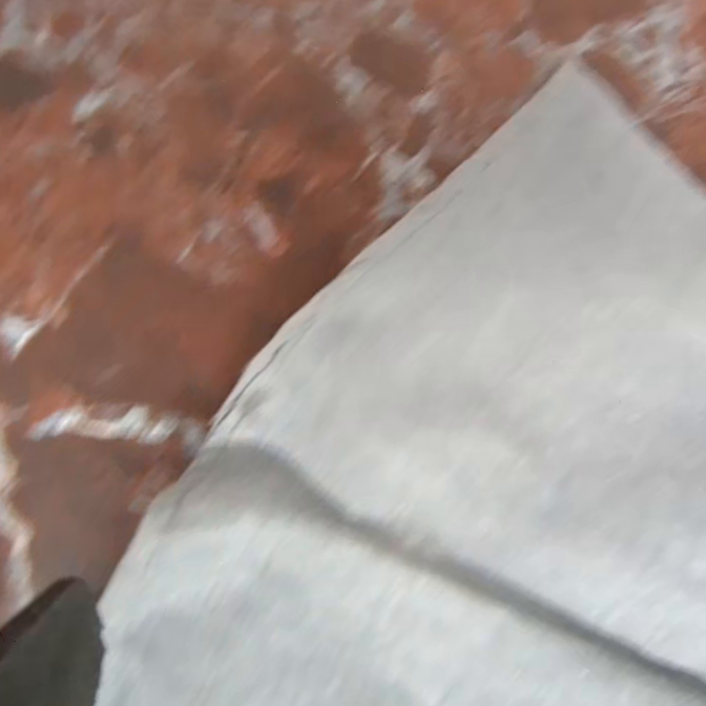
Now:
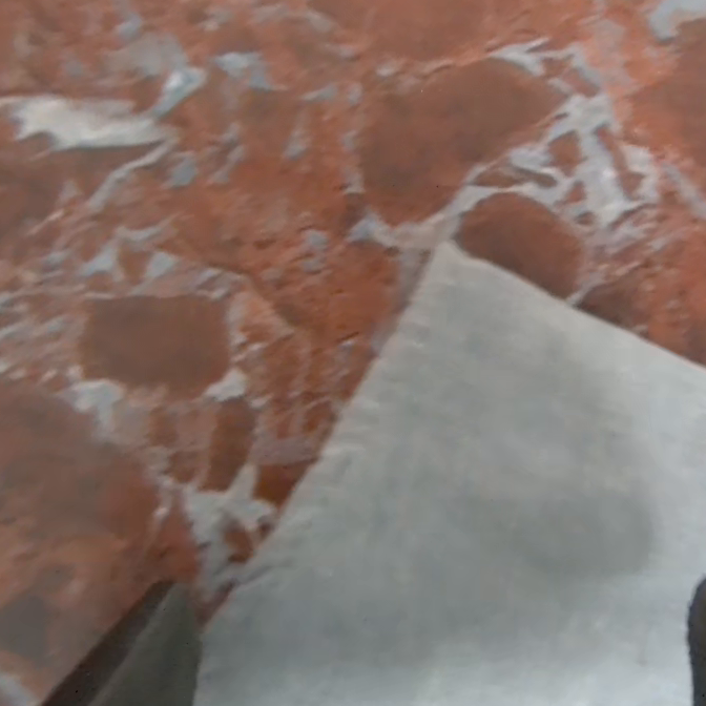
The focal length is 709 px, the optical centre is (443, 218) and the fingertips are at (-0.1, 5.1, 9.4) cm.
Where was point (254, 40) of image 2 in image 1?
out of view
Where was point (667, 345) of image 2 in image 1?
[683, 167]
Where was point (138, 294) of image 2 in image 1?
[389, 30]
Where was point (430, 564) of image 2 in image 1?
[519, 240]
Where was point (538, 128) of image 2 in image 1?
[638, 16]
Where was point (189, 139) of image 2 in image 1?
out of view
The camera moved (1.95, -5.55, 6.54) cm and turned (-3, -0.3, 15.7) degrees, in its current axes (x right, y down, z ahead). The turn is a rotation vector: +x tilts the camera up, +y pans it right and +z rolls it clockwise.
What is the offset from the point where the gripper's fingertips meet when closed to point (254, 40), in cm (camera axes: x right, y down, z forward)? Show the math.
Same point in image 1: out of view, so can't triangulate
Depth by eye ≈ 10.4 cm
Right of the camera = (x - centre x) × depth / focal length = (254 - 443) × 10.4 / 709 = -2.8 cm
Down from the camera = (y - centre y) × depth / focal length = (40 - 218) × 10.4 / 709 = -2.6 cm
Offset = (right, down, depth) - fingertips = (-2.8, -2.6, 10.4) - (-0.1, 5.1, 9.4) = (-2.7, -7.7, 1.0) cm
Would the fingertips close on that exact spot? no
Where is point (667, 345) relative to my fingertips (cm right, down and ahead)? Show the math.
Same point in image 1: (683, 167)
Lens distortion: small
With the camera's turn undone = (683, 167) rotated by (3, 0.3, -15.7) degrees = (661, 66)
Disparity in y = 66 - 345 = -279 px
Pixels from centre = 66 - 218 = -152 px
Depth = (focal length × move down - pixels from centre × move ahead) / disparity = (709 × (-5.55) - (-152) × 6.54) / (-279) = (-3934.95 - (-994.08)) / (-279) = -2940.87 / (-279) = 10.5 cm
Right of the camera ≈ 3.3 cm
Down from the camera ≈ 1.7 cm
Offset = (right, down, depth) - fingertips = (3.3, 1.7, 10.5) - (-0.1, 5.1, 9.4) = (3.4, -3.4, 1.1) cm
Would the fingertips close on that exact spot? no
